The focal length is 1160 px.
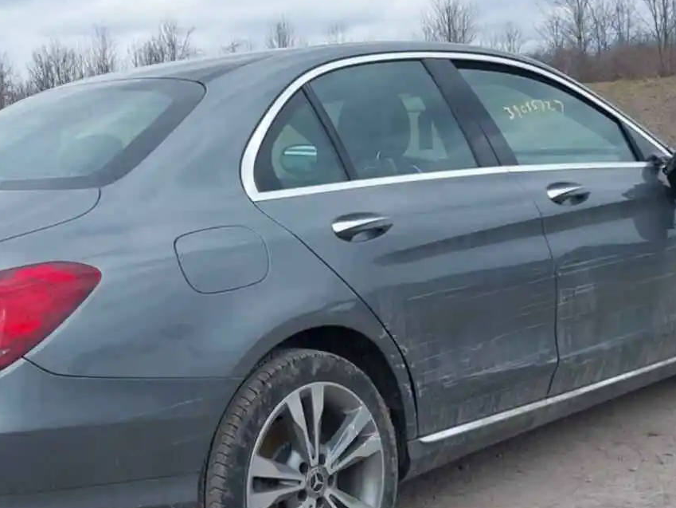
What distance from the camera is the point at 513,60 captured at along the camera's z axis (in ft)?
14.6

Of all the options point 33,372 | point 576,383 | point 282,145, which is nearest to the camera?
point 33,372

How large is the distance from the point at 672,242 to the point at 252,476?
7.45ft

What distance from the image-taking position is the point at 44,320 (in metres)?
2.65

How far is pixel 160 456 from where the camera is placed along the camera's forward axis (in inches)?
109

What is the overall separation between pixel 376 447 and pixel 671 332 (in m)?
1.75

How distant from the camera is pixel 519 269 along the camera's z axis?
3.81 m

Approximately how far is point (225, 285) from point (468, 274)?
3.17ft

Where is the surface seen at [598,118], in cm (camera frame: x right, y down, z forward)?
(101, -53, 466)

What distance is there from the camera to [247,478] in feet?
9.61

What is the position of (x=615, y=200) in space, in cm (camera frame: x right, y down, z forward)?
(101, -19, 434)

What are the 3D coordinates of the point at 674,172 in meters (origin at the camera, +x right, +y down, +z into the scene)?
(1.30, -0.31, 4.64)

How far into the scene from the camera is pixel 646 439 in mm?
4680

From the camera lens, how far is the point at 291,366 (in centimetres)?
305

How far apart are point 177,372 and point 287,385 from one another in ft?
1.16

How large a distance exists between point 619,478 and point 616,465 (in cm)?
16

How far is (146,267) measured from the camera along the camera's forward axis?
9.28ft

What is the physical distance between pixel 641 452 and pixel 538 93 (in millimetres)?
1415

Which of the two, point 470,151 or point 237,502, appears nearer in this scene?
point 237,502

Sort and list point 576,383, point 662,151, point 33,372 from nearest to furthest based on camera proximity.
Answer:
point 33,372 < point 576,383 < point 662,151

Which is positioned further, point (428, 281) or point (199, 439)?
point (428, 281)

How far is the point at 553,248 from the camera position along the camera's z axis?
3975 millimetres

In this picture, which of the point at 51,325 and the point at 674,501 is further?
the point at 674,501
